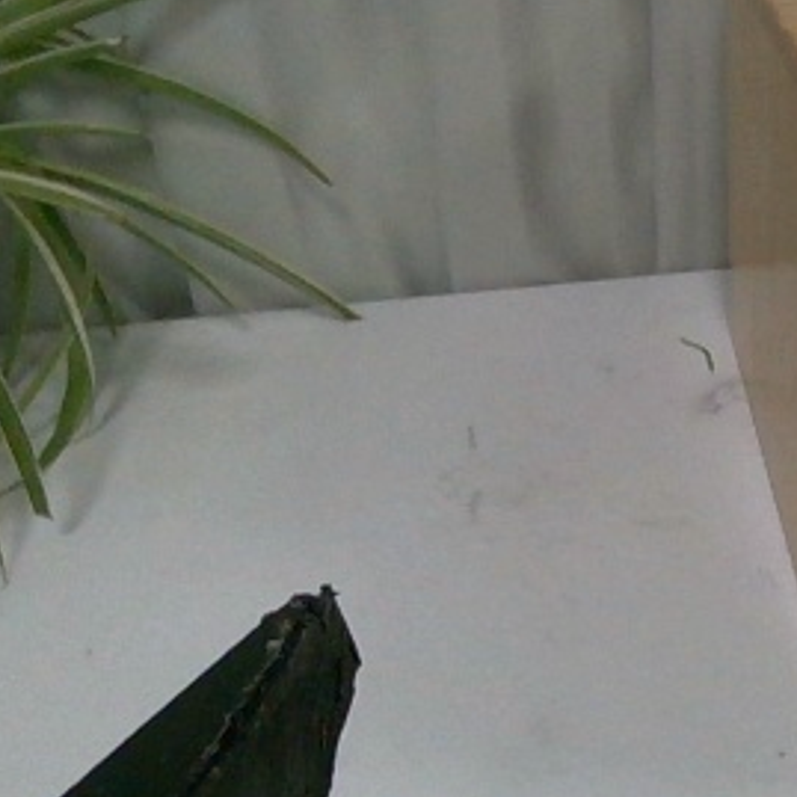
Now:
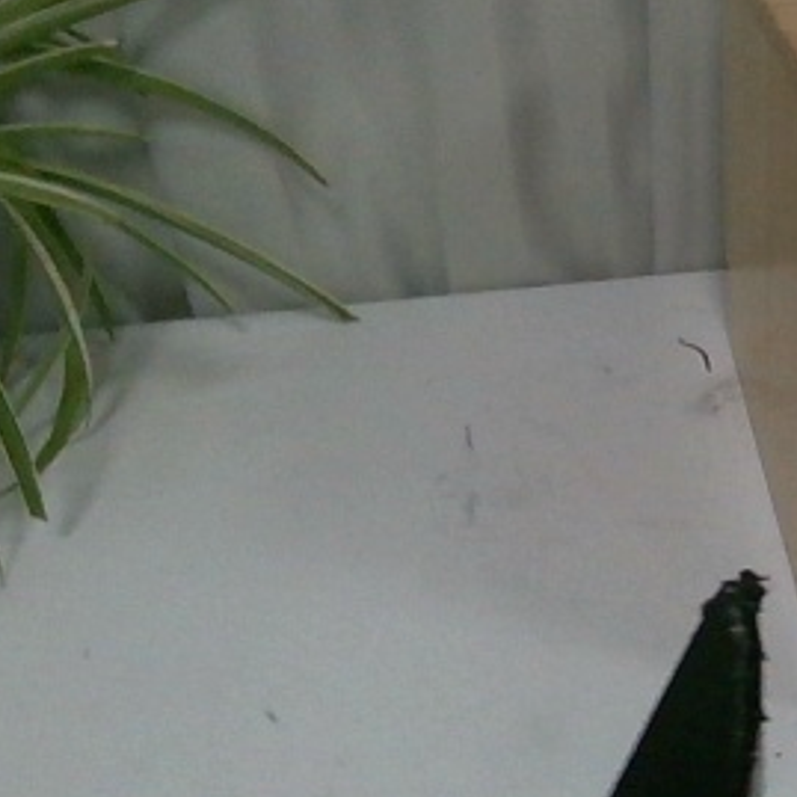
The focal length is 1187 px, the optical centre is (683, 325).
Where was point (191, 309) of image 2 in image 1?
[194, 308]
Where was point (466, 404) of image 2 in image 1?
[469, 403]
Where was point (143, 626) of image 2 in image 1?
[146, 625]
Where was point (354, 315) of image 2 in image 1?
[356, 314]
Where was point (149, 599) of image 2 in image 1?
[152, 598]
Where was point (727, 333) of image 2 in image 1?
[729, 332]
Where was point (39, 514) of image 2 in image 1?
[43, 511]
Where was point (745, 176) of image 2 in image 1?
[748, 175]
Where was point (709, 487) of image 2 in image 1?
[712, 486]
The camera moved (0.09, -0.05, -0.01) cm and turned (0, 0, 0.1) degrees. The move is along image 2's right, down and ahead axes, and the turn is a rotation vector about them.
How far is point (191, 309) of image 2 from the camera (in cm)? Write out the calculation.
Match in image 1: (194, 308)
Lens distortion: small
Corrected for the turn = (194, 308) rotated by (0, 0, -0.1) degrees = (194, 309)
Parallax in x = 194 - 191 = 3 px, too small to triangulate
Depth ~ 62.3 cm
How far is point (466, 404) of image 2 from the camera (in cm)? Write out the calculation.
Match in image 1: (469, 403)
Lens distortion: small
Corrected for the turn = (469, 403) rotated by (0, 0, -0.1) degrees = (469, 403)
Parallax in x = 469 - 466 = 3 px, too small to triangulate
Depth ~ 55.9 cm
